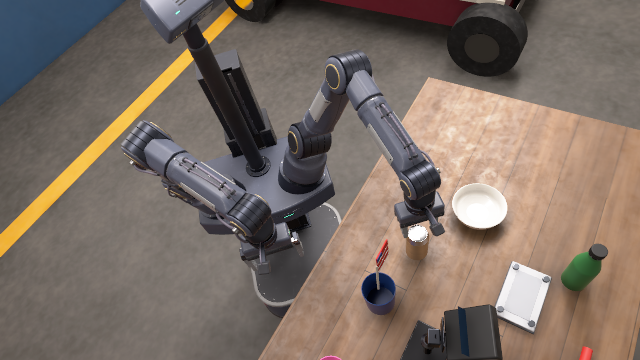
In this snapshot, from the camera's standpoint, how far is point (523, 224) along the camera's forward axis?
121.5 cm

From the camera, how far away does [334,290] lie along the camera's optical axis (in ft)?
3.94

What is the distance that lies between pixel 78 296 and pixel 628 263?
8.269 ft

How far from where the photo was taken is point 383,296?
3.802 ft

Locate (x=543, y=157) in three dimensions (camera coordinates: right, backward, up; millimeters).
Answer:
(703, -1327, 71)

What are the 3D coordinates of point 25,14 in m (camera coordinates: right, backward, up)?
(-2.378, -3.405, 1.336)

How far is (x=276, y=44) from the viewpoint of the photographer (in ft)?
10.84

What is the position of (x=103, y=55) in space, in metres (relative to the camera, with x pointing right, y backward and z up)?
(-1.864, -3.631, 1.072)

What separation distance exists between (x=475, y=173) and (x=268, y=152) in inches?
27.84

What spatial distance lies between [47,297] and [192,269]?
0.85 m

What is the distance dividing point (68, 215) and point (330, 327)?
7.390 ft

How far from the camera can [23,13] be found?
3391mm

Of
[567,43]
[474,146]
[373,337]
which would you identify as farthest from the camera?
[567,43]

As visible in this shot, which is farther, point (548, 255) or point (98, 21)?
point (98, 21)

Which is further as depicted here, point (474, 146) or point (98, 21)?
point (98, 21)

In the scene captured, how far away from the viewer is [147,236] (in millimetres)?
2493

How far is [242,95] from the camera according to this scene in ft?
4.37

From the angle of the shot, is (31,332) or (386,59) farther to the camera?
(386,59)

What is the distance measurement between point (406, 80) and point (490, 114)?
1.46m

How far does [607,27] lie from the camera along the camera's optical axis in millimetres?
2799

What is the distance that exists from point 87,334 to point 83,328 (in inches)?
1.86

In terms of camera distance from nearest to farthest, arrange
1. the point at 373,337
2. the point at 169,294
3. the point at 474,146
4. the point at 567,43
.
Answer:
1. the point at 373,337
2. the point at 474,146
3. the point at 169,294
4. the point at 567,43

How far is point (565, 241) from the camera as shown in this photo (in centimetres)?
116.7
